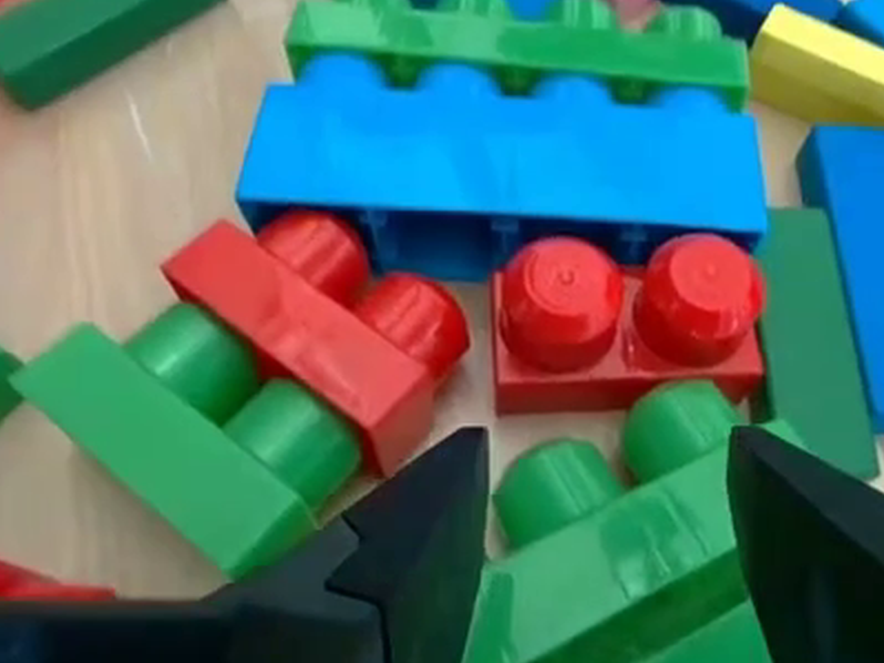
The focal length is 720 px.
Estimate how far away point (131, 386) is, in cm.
14.6
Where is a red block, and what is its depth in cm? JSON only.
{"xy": [608, 329], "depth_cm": 15.6}
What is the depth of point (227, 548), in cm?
13.3
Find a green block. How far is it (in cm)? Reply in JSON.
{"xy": [72, 34], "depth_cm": 21.0}
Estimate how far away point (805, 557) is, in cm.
8.1
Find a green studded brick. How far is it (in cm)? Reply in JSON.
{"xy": [676, 56], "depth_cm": 19.7}
